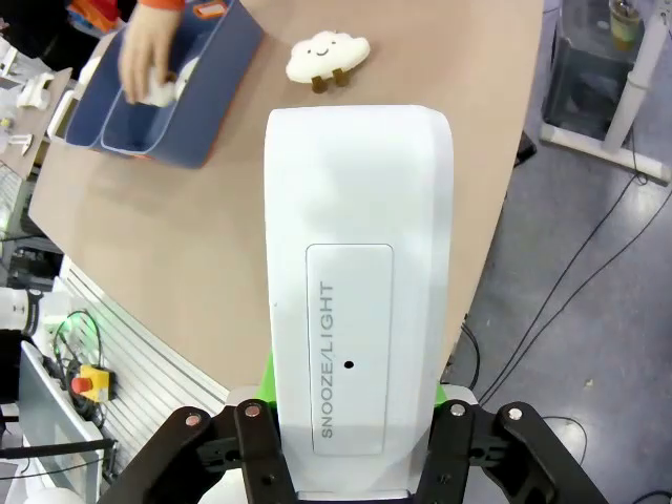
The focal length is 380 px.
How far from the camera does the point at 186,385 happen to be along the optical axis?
0.668 meters

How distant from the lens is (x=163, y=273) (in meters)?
0.525

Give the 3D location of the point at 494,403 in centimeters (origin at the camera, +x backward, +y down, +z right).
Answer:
(-107.8, 45.6, 49.6)

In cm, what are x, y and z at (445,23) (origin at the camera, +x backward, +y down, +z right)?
(-39.7, -29.4, 13.5)

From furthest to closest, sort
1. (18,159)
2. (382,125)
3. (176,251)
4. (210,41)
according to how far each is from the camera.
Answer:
(18,159)
(176,251)
(210,41)
(382,125)

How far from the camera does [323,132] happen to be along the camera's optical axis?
0.270 feet

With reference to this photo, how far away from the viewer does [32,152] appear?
4.606 feet

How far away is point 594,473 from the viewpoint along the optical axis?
88.1 cm

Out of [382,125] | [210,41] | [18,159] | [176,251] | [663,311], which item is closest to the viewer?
[382,125]

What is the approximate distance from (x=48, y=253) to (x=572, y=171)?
2.948 metres

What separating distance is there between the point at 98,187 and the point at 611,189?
143.9 centimetres

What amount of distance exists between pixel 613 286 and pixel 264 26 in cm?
117.3

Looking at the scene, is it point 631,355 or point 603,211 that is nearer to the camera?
point 631,355

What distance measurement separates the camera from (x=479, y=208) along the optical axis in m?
0.350

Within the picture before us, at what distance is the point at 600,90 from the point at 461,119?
0.839 meters

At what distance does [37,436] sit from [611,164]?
2.106 metres

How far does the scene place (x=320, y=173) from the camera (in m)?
0.083

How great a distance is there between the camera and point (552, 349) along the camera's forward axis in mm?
1029

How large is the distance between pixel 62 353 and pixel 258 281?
81.5cm

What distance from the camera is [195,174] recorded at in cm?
52.9

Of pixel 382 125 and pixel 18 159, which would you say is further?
pixel 18 159

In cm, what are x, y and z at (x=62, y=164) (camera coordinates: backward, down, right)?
(-79.3, -25.0, -72.2)

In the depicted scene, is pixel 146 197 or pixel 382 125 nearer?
pixel 382 125
